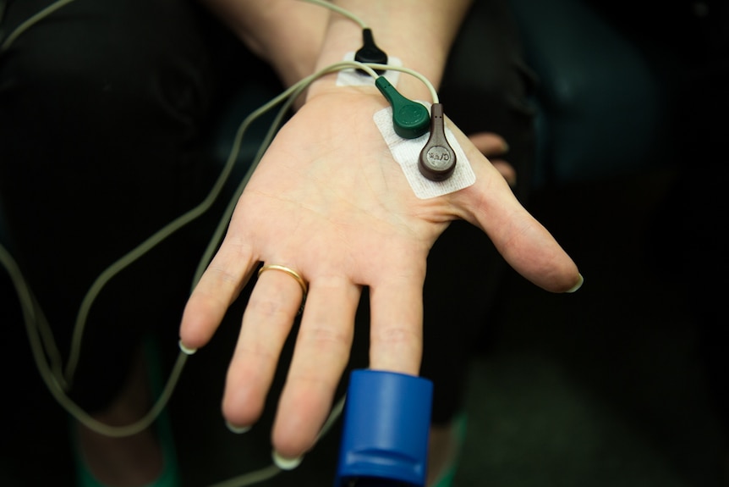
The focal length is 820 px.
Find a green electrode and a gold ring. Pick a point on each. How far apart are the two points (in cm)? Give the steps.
Green electrode: pixel (404, 112), depth ≈ 36.9 cm
Gold ring: pixel (292, 274), depth ≈ 33.9 cm
Gap across the image ≈ 8.6 cm
Depth gap = 36.9 - 33.9 = 3.0 cm
Straight-line distance = sqrt(gap across the image^2 + depth gap^2) = sqrt(8.6^2 + 3.0^2) = 9.1 cm
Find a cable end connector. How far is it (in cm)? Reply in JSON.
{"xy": [369, 52], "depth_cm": 40.9}
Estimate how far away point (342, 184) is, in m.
0.365
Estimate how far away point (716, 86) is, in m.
0.487
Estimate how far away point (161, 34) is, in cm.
43.4
